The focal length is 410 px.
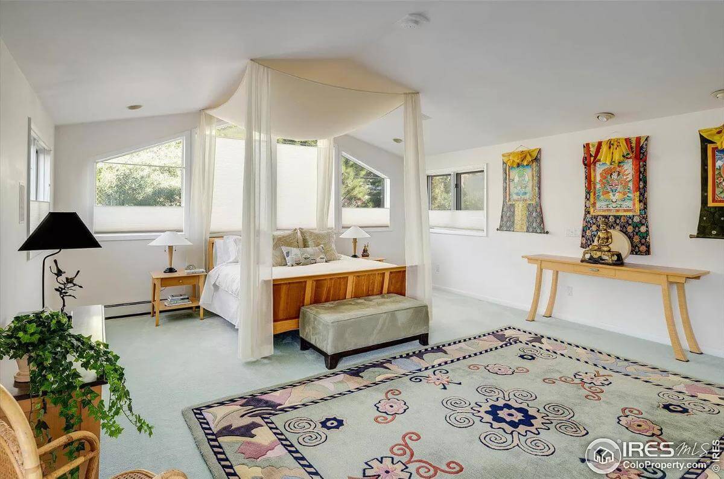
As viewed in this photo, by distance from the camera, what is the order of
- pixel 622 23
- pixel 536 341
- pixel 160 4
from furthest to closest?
pixel 536 341 → pixel 622 23 → pixel 160 4

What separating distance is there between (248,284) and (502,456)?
2.27 meters

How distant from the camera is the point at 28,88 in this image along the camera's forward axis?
2.81 meters

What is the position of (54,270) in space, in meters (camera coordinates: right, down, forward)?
(-3.36, 0.34, 4.44)

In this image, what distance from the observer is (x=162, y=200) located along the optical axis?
5.24 m

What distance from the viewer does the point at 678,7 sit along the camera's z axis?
2.41 m

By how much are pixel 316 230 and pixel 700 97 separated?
14.2 feet

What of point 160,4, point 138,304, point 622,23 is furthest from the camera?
point 138,304

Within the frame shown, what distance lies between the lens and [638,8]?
246 centimetres

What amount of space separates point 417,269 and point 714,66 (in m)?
2.89

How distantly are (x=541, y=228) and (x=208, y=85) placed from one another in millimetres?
4234

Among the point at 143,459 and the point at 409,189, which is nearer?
the point at 143,459

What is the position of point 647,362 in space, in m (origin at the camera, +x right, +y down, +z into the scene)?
(2.53, 1.09, 3.60)

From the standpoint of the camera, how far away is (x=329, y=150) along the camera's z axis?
239 inches

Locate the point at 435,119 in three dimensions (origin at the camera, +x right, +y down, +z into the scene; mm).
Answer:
(928, -1512, 5105)

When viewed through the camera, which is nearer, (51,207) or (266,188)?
(266,188)

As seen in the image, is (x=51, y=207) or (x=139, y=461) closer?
(x=139, y=461)

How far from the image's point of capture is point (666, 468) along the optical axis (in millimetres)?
2131

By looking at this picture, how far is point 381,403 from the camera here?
2.81 meters

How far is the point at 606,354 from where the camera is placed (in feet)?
12.5

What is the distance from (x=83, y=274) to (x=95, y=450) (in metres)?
4.06

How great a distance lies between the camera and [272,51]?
3.17 meters

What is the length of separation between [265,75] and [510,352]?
131 inches
